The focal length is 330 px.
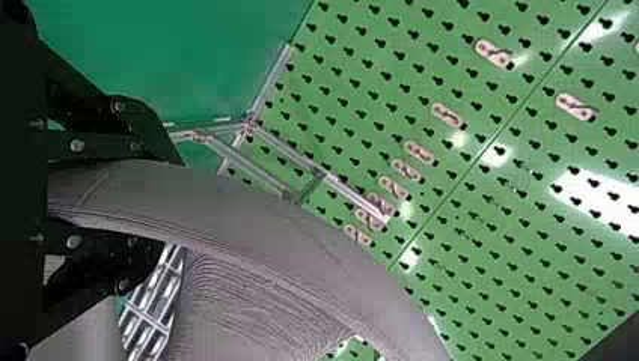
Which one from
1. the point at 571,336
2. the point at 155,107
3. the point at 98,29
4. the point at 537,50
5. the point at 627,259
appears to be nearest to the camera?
the point at 98,29

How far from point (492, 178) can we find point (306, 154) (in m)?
0.428

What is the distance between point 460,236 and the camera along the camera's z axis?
0.771 m

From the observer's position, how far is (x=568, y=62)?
64.9 cm

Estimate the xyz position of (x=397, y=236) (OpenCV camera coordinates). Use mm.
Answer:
(193, 133, 803)

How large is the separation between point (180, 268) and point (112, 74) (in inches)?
20.15

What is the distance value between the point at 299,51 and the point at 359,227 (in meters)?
0.443

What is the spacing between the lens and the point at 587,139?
674 millimetres

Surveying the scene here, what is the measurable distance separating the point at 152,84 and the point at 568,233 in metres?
0.869

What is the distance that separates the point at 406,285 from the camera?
32.44 inches

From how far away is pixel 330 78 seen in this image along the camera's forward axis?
2.436 ft

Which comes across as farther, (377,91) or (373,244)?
(373,244)

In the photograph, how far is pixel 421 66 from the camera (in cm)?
70.7

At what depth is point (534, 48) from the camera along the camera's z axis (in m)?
0.655

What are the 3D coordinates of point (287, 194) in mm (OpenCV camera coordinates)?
(-55, 21, 565)

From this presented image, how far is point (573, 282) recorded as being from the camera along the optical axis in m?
0.746

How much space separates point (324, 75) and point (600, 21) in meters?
0.552

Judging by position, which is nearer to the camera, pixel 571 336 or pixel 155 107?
pixel 155 107

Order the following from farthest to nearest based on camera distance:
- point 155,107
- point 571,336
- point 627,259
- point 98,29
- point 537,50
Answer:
point 571,336 → point 627,259 → point 537,50 → point 155,107 → point 98,29

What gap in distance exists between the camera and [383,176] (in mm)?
771

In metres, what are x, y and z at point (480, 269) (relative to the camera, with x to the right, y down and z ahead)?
(0.392, 0.212, 0.787)

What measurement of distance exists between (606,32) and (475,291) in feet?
1.996

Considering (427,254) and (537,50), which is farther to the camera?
(427,254)
